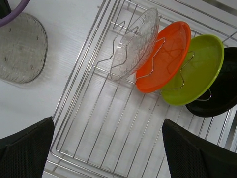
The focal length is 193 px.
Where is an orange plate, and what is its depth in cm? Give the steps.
Position in the image: (167, 54)
Opposite edges: (144, 93), (185, 22)
Span in the image = sqrt((185 - 144)^2 + (93 - 22)^2) = 82 px
Physical span: about 14.3 cm
Depth = focal length * physical span / span in the image = 193 * 14.3 / 82 = 33.7 cm
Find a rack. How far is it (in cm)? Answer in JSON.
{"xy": [105, 113], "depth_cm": 43.4}
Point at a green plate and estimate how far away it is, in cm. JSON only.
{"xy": [196, 68], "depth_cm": 35.6}
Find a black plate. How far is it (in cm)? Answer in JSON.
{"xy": [226, 83], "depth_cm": 34.8}
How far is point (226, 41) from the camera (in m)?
0.468
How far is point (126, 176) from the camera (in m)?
0.427
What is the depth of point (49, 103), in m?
0.426
